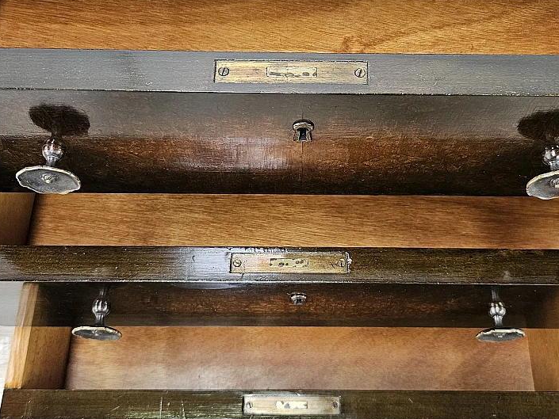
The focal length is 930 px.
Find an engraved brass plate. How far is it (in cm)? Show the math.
Pixel: (292, 71)
Edges: (215, 71), (367, 74)
Size in the image = sqrt((367 - 215)^2 + (74 - 71)^2) = 152 px
Physical size: about 7.8 cm
Distance = focal length * physical size / size in the image = 930 * 7.8 / 152 = 47.7 cm
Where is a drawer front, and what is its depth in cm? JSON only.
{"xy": [259, 117], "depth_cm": 50.2}
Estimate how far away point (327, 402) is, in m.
0.61
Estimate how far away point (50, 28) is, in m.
0.62
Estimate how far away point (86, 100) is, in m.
0.49
